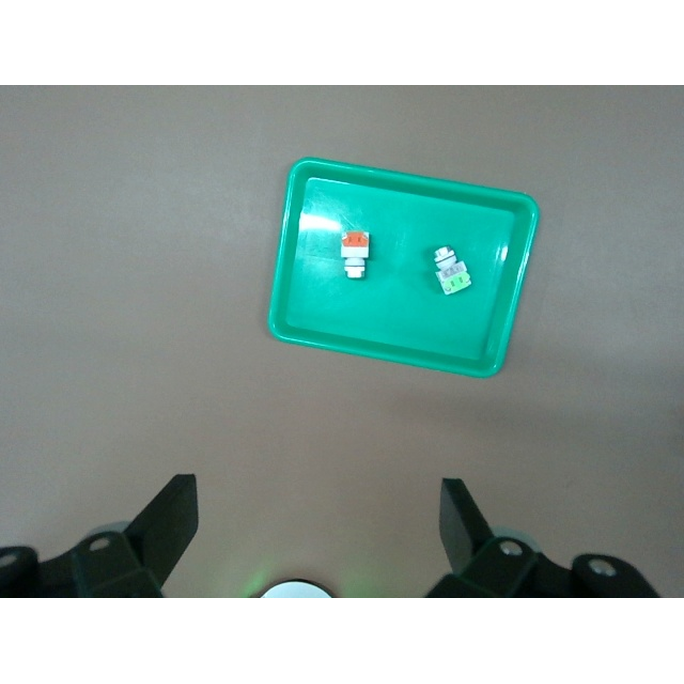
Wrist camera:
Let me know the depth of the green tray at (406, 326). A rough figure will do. 24 in
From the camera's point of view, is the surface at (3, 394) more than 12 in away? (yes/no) yes
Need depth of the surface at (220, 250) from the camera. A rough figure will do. 24 in
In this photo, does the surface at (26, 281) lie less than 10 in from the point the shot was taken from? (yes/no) no
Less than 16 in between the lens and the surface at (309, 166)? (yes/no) no
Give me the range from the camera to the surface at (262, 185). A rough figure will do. 23 in
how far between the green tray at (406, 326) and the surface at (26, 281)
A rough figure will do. 23 in
